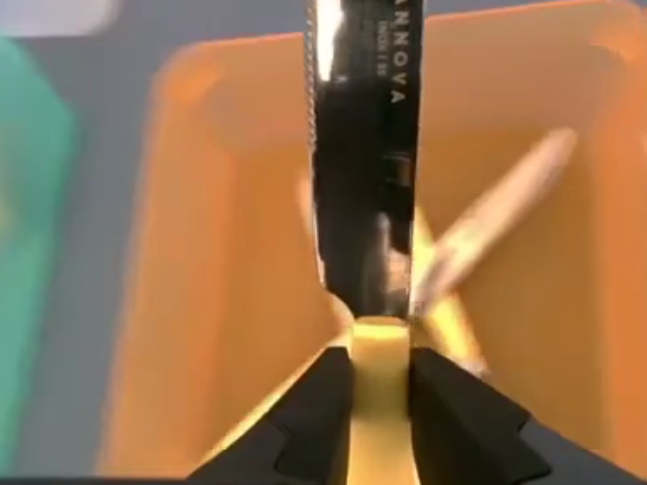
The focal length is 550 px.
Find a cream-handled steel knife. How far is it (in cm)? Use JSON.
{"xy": [361, 218], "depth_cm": 9.5}
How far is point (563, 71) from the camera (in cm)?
21.1
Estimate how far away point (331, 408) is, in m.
0.076
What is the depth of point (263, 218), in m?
0.270
